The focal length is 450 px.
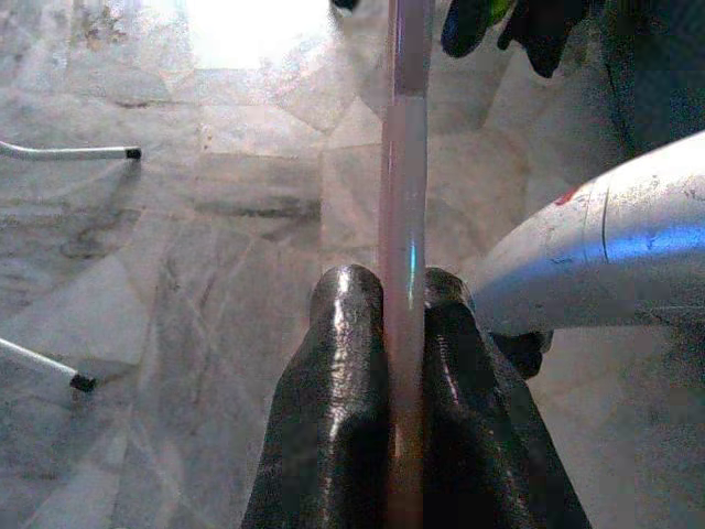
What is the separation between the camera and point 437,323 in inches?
2.75

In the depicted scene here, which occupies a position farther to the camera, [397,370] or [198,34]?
[198,34]

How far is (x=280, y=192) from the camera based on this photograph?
888mm

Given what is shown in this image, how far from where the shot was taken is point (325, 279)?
0.267 ft

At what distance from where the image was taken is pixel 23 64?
3.458 ft

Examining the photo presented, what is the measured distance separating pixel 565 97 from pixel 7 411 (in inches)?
48.76

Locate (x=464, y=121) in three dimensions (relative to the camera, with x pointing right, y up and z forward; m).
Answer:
(0.237, 0.312, 0.976)

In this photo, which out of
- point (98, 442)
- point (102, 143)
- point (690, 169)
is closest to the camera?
point (690, 169)

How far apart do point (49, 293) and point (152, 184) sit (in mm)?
274

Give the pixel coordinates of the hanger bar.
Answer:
(405,165)

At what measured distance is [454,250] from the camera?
33.26 inches

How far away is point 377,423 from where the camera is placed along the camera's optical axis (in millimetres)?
56

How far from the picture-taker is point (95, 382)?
73.0 cm

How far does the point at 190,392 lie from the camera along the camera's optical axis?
727 mm

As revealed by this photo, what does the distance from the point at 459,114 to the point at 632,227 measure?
814 millimetres

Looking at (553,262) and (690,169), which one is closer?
(690,169)

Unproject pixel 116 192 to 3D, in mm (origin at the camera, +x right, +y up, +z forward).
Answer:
(-478, 144, 888)

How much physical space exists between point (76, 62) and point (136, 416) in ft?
2.827
